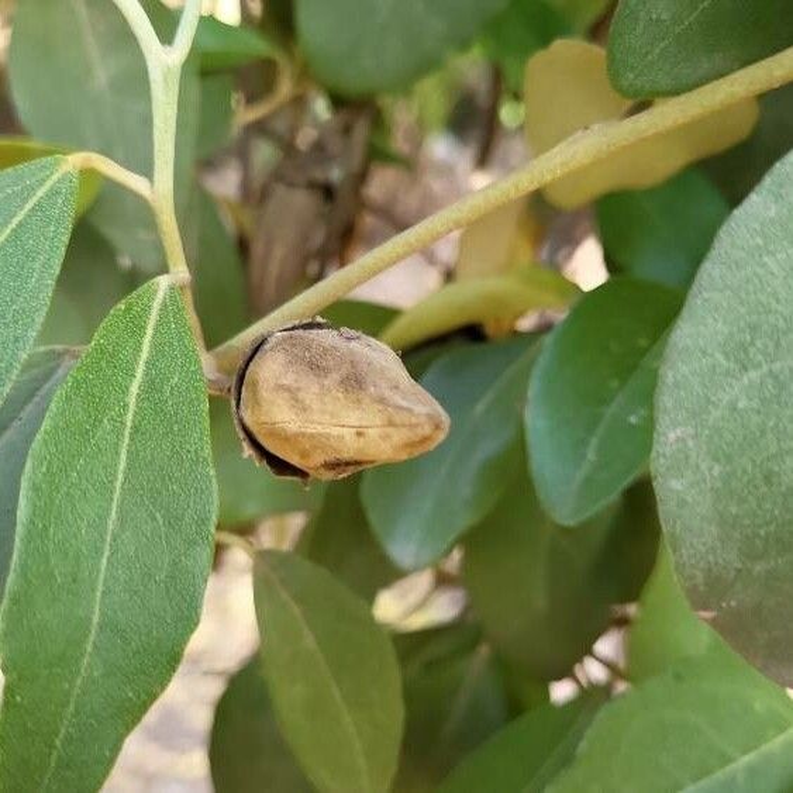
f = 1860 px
What's larger, the green leaf near (596, 397) or the green stem near (113, 172)?
the green leaf

What is the maximum extent of the brown seed capsule near (330, 404)? Use inches. Round it.
about 1 in

Does the green leaf near (596, 397) have a width larger than 0.27 in? Yes or no?
yes

